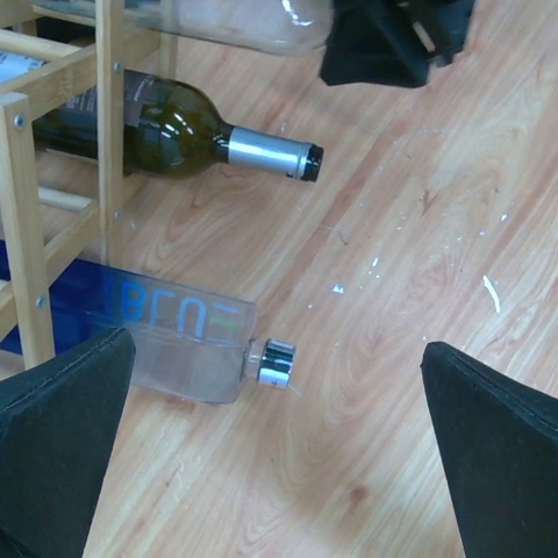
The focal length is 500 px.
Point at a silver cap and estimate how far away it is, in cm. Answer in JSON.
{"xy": [278, 349], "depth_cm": 35.2}
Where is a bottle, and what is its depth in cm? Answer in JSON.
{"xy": [178, 138], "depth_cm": 36.0}
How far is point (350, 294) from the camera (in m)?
0.442
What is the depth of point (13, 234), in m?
0.246
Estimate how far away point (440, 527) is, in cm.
41.0
